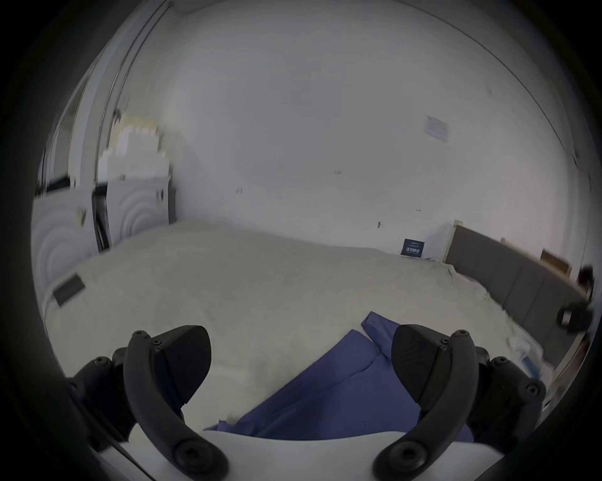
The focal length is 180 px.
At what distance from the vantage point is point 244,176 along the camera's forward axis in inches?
44.01

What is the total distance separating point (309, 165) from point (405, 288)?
0.878 meters

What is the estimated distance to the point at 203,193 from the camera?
1186 mm

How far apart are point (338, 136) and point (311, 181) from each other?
34.5 centimetres

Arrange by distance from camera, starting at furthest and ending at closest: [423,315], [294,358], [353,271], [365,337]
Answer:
[353,271] → [423,315] → [365,337] → [294,358]

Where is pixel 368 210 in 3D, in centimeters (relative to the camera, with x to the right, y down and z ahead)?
(43.3, -20.1, 108.9)

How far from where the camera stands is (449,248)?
98.7 centimetres

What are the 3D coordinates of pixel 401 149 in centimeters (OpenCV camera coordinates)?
(65.1, -59.7, 93.9)

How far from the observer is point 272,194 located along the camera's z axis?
44.63 inches

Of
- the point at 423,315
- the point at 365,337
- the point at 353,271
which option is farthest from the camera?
the point at 353,271

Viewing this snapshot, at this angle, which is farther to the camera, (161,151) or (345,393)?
(161,151)

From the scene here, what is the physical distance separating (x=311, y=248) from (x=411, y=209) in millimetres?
736

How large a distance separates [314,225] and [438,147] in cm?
106.4

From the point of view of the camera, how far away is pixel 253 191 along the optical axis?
3.747ft

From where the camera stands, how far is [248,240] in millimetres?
970

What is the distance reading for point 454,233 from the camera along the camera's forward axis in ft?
3.120

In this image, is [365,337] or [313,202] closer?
[365,337]

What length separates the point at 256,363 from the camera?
308 millimetres

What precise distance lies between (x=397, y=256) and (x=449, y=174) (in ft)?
2.409

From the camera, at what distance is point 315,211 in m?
1.132

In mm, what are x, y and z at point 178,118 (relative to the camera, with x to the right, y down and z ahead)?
(-1022, -1022, 1011)

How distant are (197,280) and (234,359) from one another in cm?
33.7

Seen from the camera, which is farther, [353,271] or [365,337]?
[353,271]
